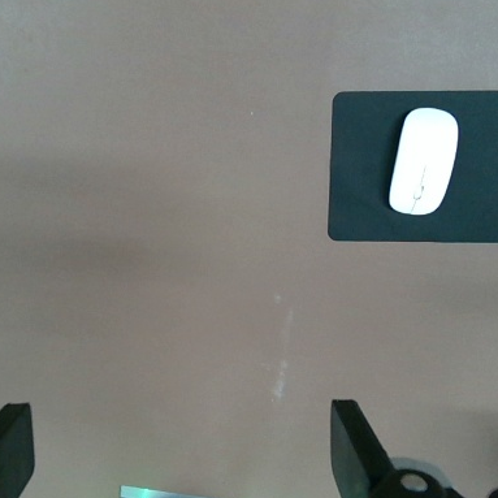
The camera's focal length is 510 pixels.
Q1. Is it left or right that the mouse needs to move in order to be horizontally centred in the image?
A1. left

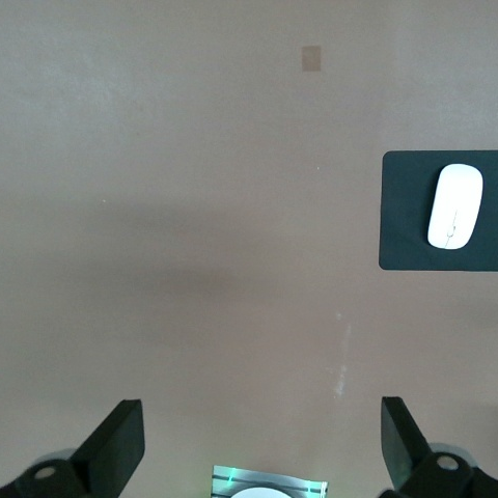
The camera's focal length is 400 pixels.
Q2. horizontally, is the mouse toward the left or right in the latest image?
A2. right

